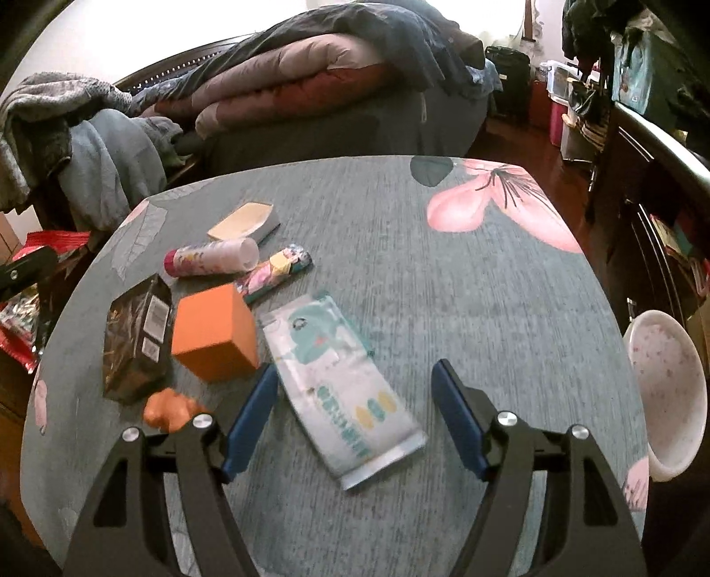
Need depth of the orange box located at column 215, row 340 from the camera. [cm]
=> 10.9
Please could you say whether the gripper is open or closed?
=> It is open.
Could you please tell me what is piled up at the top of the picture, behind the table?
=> Folded bedding on a bed
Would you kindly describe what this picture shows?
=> A two-fingered gripper reaches over a grey, flower-patterned tabletop holding a few small items, including a white and teal packet and an orange cube, with a bed and other furniture behind it.
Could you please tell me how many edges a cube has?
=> A cube has twelve edges.
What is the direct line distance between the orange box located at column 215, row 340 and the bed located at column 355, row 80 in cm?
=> 44.5
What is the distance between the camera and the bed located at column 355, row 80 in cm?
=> 34.7
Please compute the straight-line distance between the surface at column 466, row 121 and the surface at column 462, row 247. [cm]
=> 103.5
